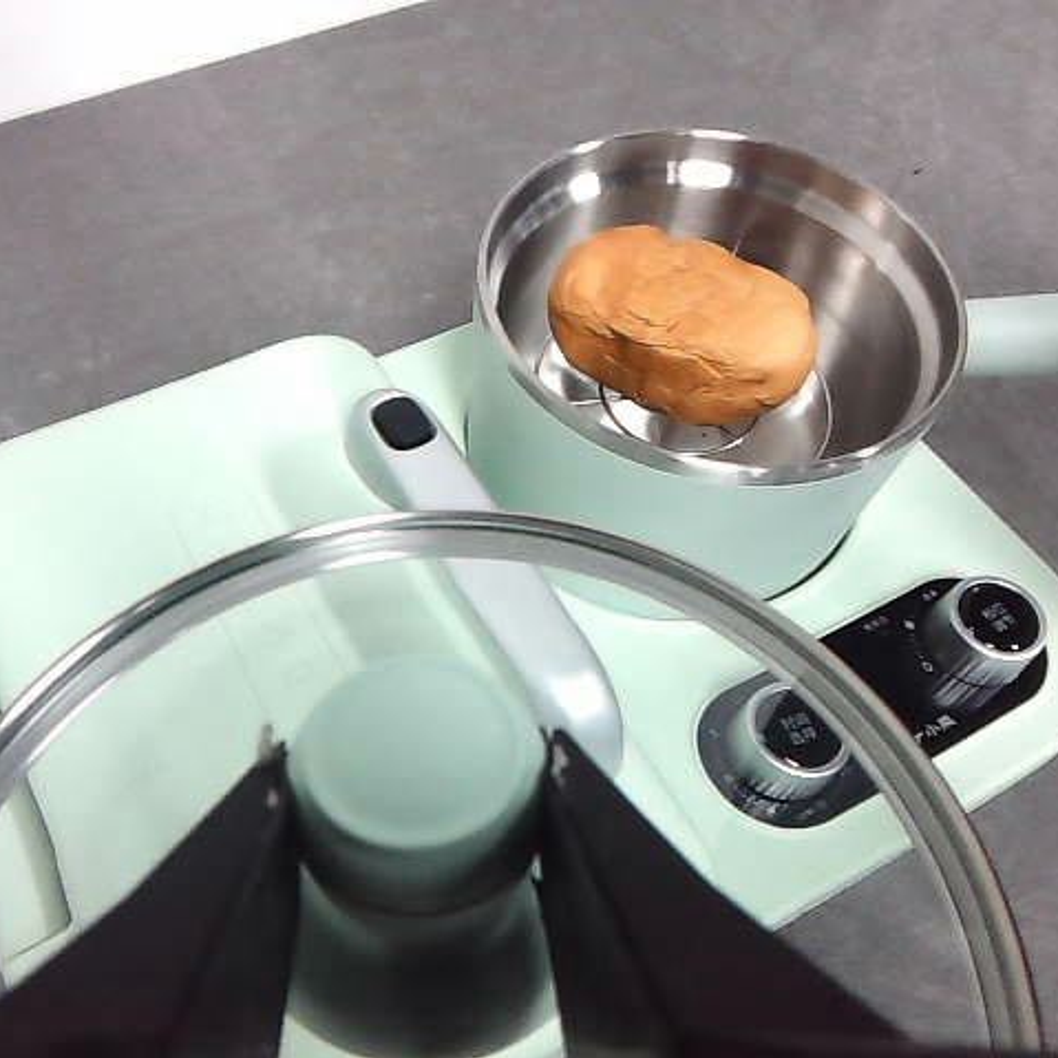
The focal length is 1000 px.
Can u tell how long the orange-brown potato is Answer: approximately 9.1 cm
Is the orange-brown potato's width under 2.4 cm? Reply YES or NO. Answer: NO
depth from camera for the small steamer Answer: approximately 36.6 cm
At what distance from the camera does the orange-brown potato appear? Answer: approximately 33.0 cm
